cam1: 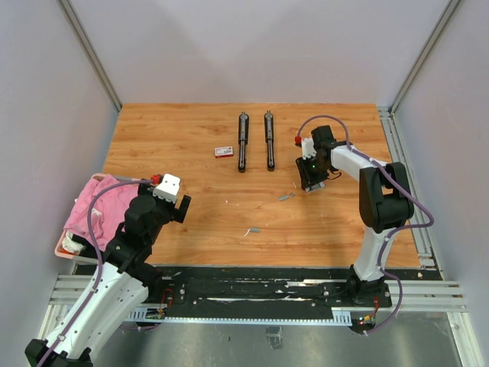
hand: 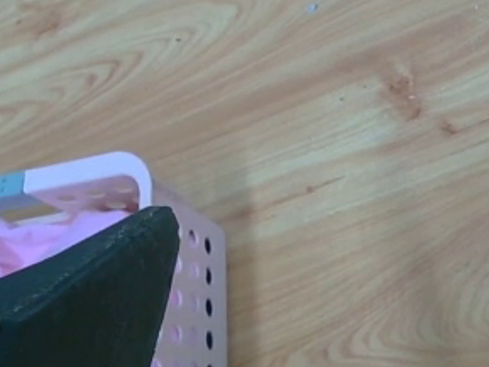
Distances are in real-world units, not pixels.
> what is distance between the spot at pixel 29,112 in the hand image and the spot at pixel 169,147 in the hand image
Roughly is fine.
roughly 11 centimeters
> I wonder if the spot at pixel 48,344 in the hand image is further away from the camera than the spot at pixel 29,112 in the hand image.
nope
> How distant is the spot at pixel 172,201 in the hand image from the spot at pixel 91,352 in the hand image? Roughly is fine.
roughly 19 centimeters
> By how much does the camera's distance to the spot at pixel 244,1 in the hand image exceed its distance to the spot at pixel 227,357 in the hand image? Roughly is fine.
roughly 6 centimeters
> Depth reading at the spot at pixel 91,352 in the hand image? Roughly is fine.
roughly 12 centimeters
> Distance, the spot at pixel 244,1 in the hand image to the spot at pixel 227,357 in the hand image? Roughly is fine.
roughly 20 centimeters
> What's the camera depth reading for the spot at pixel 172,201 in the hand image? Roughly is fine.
roughly 30 centimeters
